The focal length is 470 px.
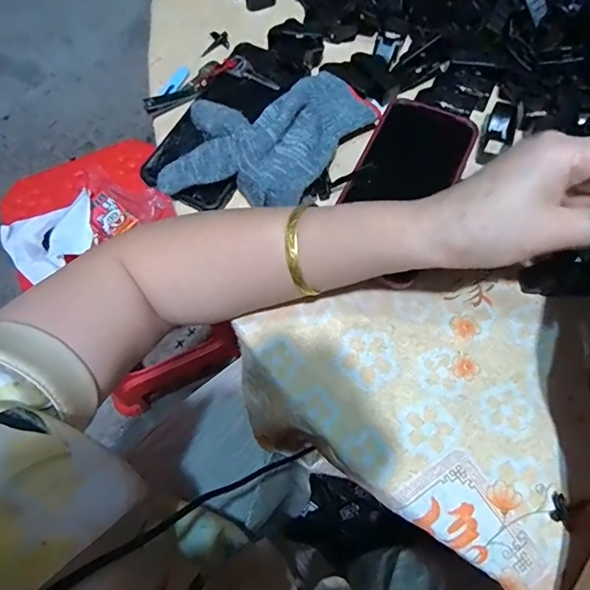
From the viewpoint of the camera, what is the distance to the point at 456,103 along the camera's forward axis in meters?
0.399

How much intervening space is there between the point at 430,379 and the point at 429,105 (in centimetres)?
22.8

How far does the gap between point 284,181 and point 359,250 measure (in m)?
0.112

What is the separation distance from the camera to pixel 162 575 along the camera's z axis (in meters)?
0.299

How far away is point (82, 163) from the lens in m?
0.794

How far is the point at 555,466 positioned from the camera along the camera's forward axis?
11.72 inches

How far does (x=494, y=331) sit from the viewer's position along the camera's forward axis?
1.086ft

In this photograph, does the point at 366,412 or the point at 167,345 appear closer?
the point at 366,412

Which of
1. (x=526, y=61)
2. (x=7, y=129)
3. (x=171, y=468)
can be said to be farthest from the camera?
(x=7, y=129)

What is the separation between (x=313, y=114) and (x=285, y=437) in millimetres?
368

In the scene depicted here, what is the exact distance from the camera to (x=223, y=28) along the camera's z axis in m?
0.453

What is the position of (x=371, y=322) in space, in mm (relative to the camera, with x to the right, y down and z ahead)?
(55, 20, 337)

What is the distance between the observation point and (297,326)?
33.5 cm

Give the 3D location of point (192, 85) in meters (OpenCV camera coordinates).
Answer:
(-0.092, -0.188, 0.424)

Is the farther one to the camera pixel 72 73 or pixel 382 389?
pixel 72 73

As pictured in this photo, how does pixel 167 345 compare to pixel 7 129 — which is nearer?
pixel 167 345

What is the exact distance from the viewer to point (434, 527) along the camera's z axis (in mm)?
288

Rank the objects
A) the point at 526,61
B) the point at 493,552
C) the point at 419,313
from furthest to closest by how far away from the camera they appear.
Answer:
the point at 526,61
the point at 419,313
the point at 493,552

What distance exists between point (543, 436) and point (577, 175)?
17.1 cm

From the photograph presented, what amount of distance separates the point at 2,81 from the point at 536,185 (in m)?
1.861

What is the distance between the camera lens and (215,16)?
0.459 metres

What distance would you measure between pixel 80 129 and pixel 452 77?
1432 millimetres

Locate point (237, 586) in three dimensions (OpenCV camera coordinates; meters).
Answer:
(-0.045, 0.229, 0.361)
